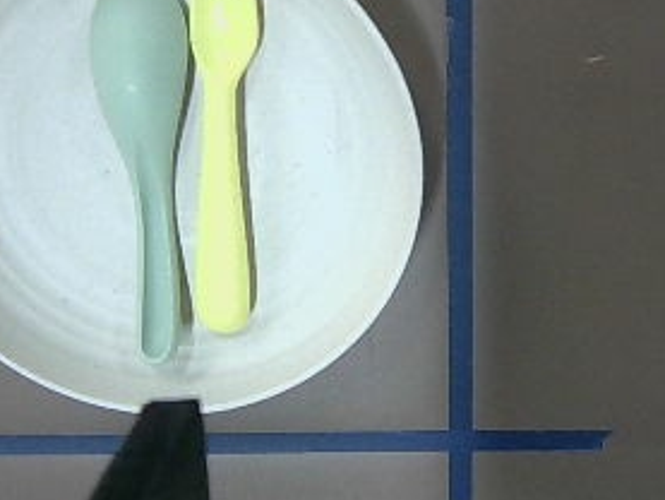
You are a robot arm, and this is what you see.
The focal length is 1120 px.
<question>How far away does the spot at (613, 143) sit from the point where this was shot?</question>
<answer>The estimated depth of the spot at (613, 143) from the camera is 42.3 centimetres.</answer>
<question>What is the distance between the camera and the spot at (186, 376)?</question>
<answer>The spot at (186, 376) lies at roughly 46.4 centimetres from the camera.</answer>
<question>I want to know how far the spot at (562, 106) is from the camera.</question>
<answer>The z-distance from the camera to the spot at (562, 106) is 42.0 centimetres.</answer>
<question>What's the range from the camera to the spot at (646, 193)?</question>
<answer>From the viewpoint of this photo, the spot at (646, 193) is 42.9 centimetres away.</answer>
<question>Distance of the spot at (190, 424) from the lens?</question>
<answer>The depth of the spot at (190, 424) is 14.1 centimetres.</answer>
